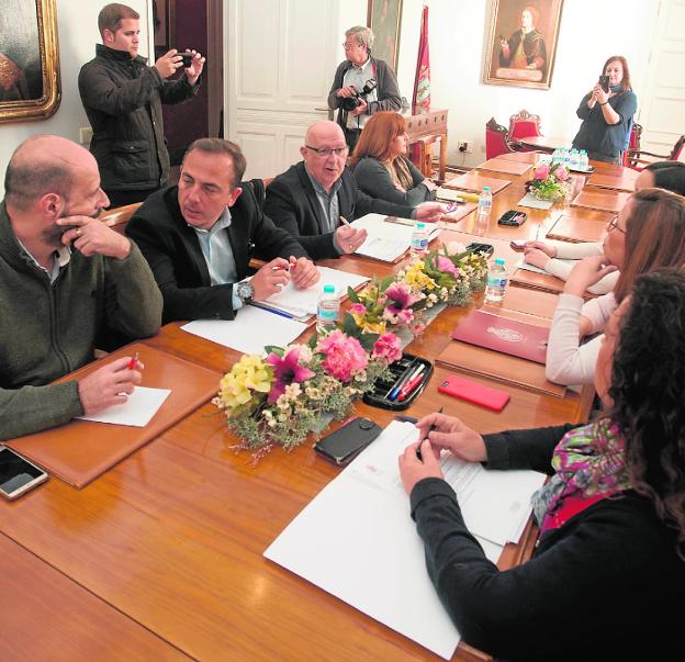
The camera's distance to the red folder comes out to 2.64 m.
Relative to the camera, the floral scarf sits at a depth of 1.79 m.
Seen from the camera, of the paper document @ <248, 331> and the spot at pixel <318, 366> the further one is the paper document @ <248, 331>.
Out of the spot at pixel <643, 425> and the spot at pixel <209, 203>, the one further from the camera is the spot at pixel <209, 203>.
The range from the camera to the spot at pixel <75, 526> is 1.88 m.
